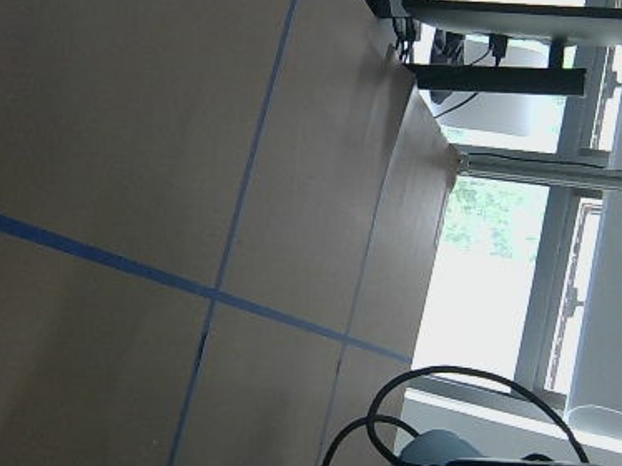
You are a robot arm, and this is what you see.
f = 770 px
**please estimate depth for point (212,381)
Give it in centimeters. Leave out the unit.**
72.2

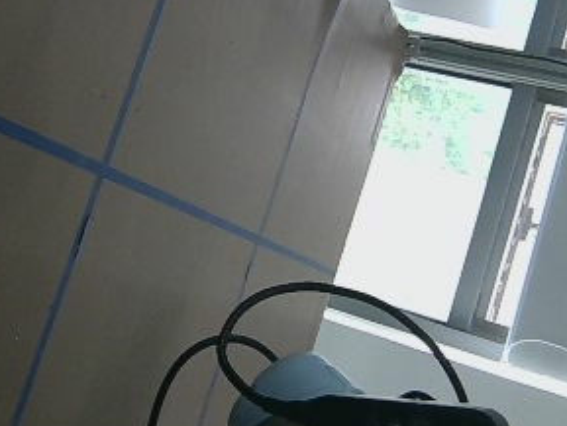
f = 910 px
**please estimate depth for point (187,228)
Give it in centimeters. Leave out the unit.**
89.7

